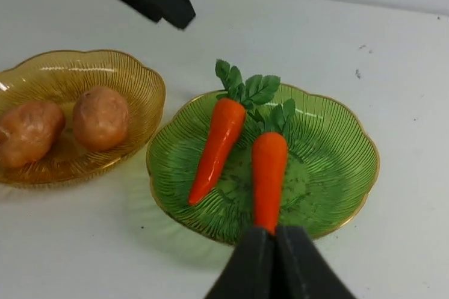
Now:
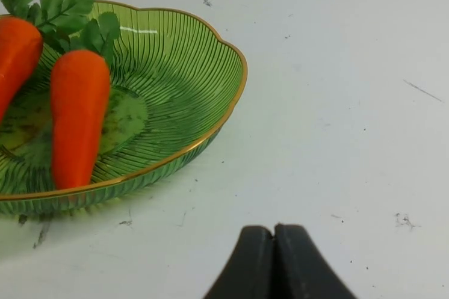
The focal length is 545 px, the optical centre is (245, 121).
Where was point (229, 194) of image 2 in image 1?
[355, 248]
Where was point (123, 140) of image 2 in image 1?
[292, 198]
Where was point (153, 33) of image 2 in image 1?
[317, 116]
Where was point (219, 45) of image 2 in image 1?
[360, 134]
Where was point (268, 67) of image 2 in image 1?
[397, 145]
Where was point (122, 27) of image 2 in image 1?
[297, 109]
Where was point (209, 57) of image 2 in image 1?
[353, 141]
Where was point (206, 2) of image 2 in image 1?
[357, 73]
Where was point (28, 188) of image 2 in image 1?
[238, 224]
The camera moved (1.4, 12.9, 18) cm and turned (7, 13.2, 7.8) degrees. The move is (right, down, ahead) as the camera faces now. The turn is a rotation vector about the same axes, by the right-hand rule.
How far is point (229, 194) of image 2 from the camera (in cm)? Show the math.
In image 1: (355, 248)
Lens distortion: small
Corrected for the turn = (355, 248) rotated by (-7, -13.2, -7.8) degrees = (251, 309)
Shift in y = 309 - 194 = 115 px
Pixels from centre = 309 - 121 = 188 px
Depth = (focal length * move down - pixels from centre * move ahead) / shift = (545 * 12.9 - 188 * 18) / 115 = (7030.5 - 3384) / 115 = 3646.5 / 115 = 31.7 cm
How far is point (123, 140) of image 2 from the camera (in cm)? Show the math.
In image 1: (292, 198)
Lens distortion: small
Corrected for the turn = (292, 198) rotated by (-7, -13.2, -7.8) degrees = (181, 269)
Shift in y = 269 - 140 = 129 px
Pixels from centre = 269 - 121 = 148 px
Depth = (focal length * move down - pixels from centre * move ahead) / shift = (545 * 12.9 - 148 * 18) / 129 = (7030.5 - 2664) / 129 = 4366.5 / 129 = 33.8 cm
